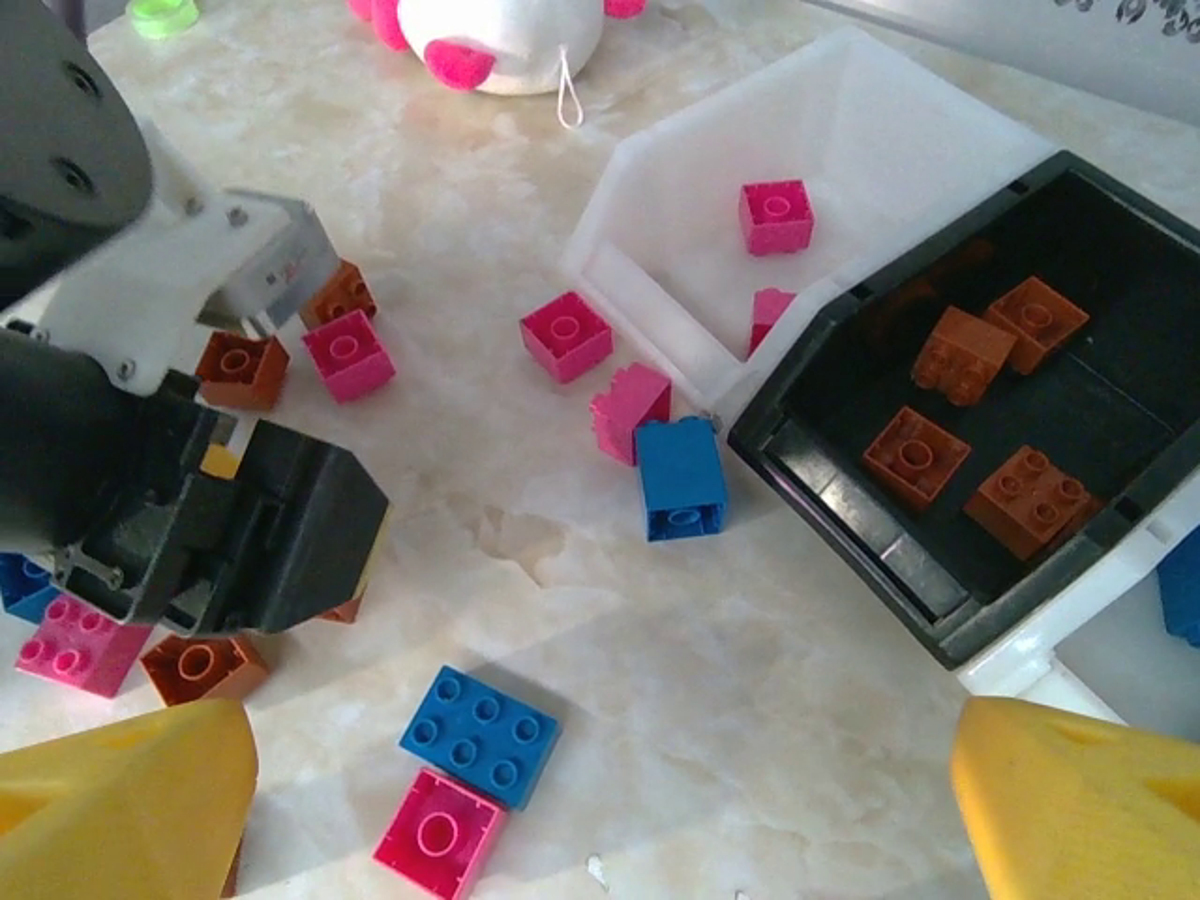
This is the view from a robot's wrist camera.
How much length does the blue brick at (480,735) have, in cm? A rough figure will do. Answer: 5 centimeters, roughly.
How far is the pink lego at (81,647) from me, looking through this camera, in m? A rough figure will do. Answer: Somewhere near 0.28 meters.
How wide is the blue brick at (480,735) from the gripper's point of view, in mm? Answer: It's about 31 millimeters across.
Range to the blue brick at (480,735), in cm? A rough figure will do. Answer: 26 centimeters.
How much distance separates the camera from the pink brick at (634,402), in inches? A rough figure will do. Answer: Maybe 12 inches.
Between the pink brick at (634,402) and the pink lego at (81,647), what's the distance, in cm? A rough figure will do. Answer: They're about 24 centimeters apart.
